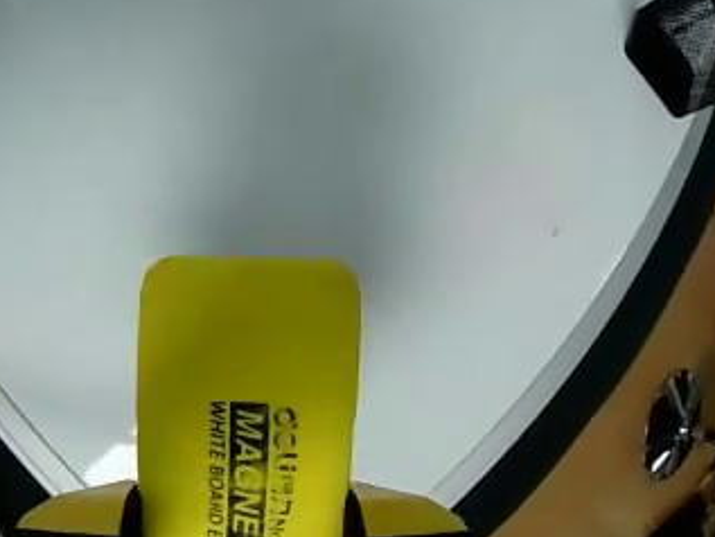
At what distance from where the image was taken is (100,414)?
0.591 feet

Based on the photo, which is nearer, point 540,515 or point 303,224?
point 303,224

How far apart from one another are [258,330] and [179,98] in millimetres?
154

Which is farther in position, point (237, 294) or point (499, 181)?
point (499, 181)

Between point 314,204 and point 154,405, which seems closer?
point 154,405

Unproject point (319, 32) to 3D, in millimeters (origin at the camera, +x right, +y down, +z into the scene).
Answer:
(-14, -120, 221)

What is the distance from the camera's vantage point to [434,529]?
8.2cm

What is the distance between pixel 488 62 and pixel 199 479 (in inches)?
9.99

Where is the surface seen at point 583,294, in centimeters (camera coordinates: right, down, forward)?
(13.4, 1.4, 25.7)

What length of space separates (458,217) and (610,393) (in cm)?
15.7

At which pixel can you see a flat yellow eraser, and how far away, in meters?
[246, 411], 0.089 meters

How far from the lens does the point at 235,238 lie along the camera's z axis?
0.665 ft

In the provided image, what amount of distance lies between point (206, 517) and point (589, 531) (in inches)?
11.88

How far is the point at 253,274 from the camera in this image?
94 mm

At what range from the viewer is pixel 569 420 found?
0.256 metres

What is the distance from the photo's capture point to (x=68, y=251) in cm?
18.1

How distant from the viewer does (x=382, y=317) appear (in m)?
0.220

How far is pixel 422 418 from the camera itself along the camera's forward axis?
0.224 metres
